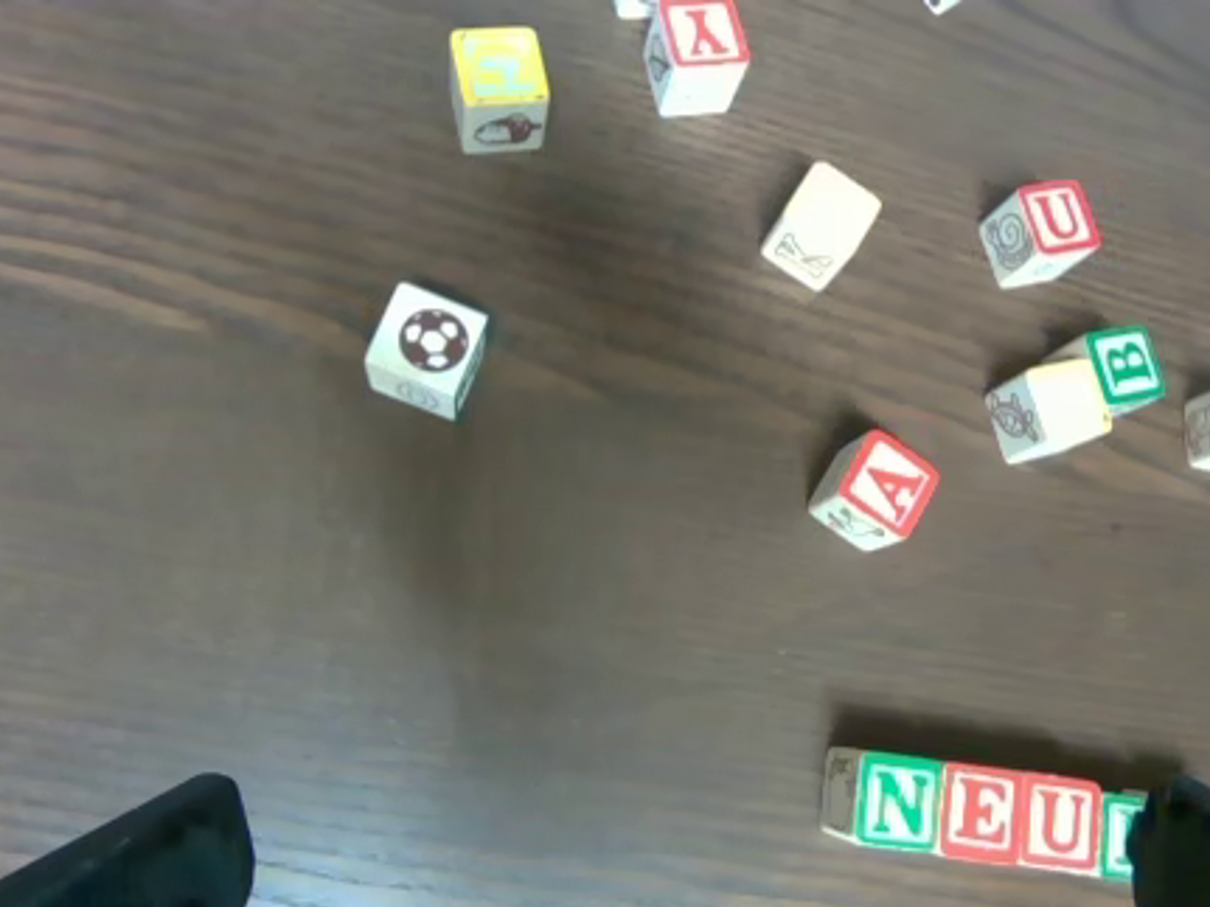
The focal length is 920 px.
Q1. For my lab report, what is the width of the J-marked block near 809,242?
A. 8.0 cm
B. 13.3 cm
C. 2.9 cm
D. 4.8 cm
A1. C

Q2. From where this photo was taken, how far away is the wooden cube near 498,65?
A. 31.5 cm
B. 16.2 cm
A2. A

